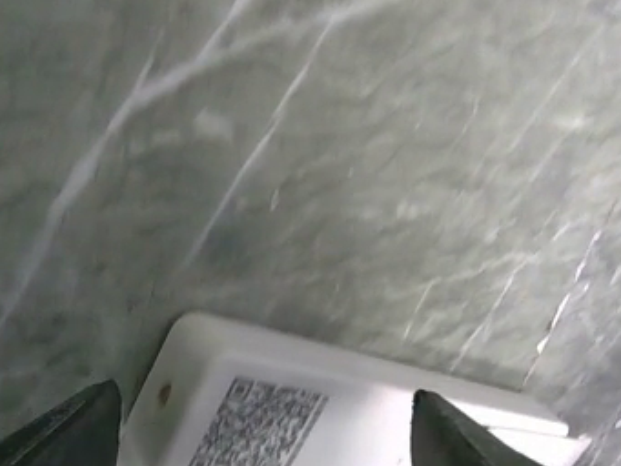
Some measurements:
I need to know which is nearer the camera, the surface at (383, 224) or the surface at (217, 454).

surface at (217, 454)

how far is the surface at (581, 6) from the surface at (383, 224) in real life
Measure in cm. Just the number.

7.4

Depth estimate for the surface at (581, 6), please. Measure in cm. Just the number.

18.7

